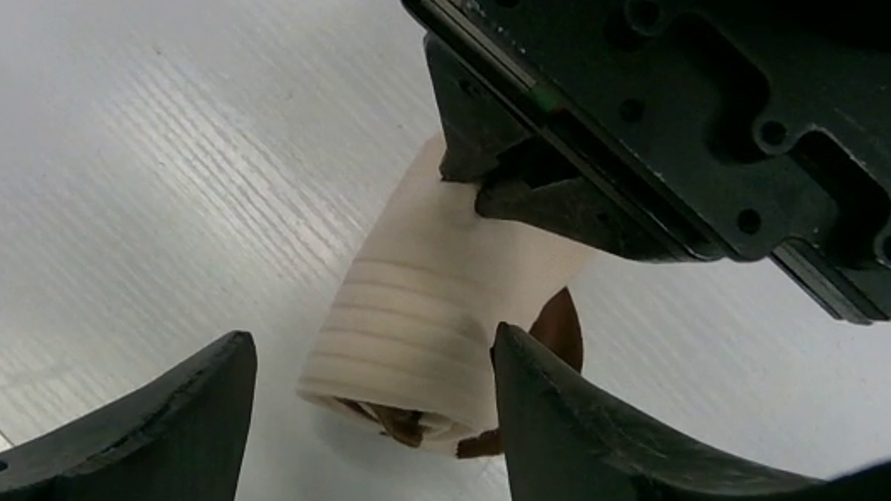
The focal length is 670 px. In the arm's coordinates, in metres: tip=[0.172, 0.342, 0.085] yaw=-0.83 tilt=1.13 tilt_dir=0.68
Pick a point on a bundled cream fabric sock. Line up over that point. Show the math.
Bundled cream fabric sock: pixel (439, 271)
Spot straight below the gripper: (369, 350)
Gap right in the picture ≈ 0.018 m
Gap up in the picture ≈ 0.019 m
Picture right, in the arm's axes = (cos(yaw), sin(yaw)) = (cos(-0.83), sin(-0.83)) = (0.675, -0.738)
Picture up, in the arm's axes = (-sin(yaw), cos(yaw)) = (0.738, 0.675)
Move = gap right × picture right + gap up × picture up = 0.018 × (0.675, -0.738) + 0.019 × (0.738, 0.675) = (0.026, 0.000) m
Target = tip + move = (0.172, 0.342) + (0.026, 0.000) = (0.198, 0.342) m
Length of the move = √(0.026² + 0.000²) = 0.026 m
Lined up before the move (within 0.02 m)? 0.026 ≥ 0.02, so no
